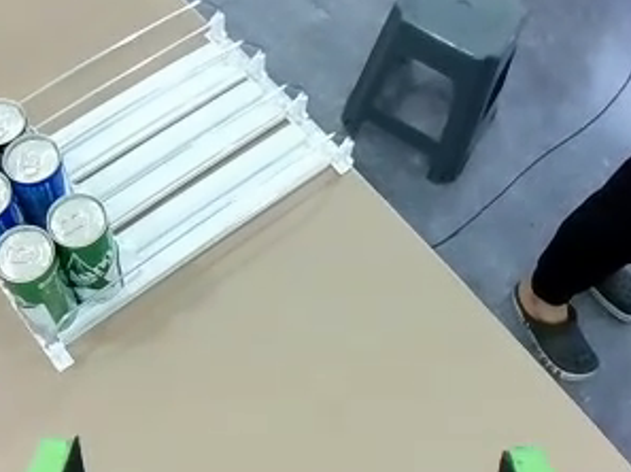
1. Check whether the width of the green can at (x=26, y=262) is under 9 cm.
yep
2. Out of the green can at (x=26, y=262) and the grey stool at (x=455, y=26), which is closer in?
the green can
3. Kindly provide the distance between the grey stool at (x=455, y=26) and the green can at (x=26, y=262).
121.7 cm
